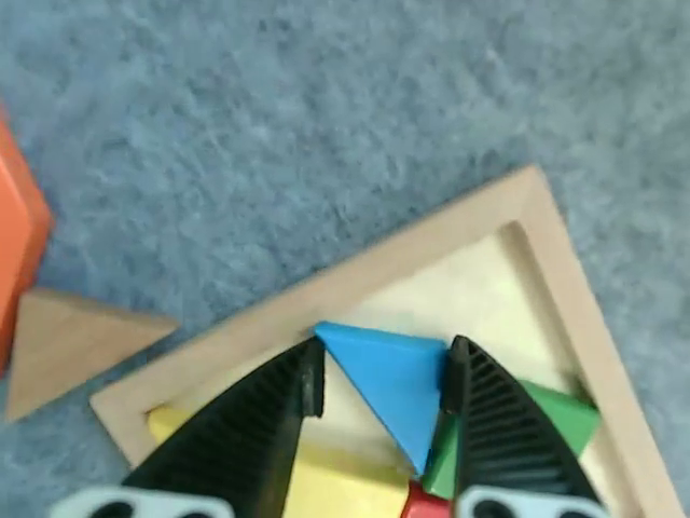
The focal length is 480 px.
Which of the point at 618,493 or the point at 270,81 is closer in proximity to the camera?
the point at 270,81

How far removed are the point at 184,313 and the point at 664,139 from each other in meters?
0.125

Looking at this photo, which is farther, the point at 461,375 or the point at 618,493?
the point at 618,493

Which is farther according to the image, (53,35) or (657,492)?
(657,492)

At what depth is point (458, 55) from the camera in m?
0.112

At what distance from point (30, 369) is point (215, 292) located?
0.045 m

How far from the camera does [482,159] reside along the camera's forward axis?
117 millimetres

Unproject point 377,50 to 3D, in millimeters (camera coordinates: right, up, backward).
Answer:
(4, 47, -111)

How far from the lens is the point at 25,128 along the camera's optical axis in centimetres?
11.2

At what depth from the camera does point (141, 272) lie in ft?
0.393

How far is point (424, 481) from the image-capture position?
12.9cm

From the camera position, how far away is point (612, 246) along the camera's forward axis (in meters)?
0.123

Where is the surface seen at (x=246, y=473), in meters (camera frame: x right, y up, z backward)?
(-0.019, -0.036, -0.081)

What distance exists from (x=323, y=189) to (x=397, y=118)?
24 millimetres

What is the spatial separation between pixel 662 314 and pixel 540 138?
57 mm

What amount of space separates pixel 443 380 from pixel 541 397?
0.081 ft

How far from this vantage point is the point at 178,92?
4.39 inches

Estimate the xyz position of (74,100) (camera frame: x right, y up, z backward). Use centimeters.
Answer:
(-6.5, 3.6, -11.2)

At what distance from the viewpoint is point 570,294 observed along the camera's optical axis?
118 millimetres

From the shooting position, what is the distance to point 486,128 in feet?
0.378
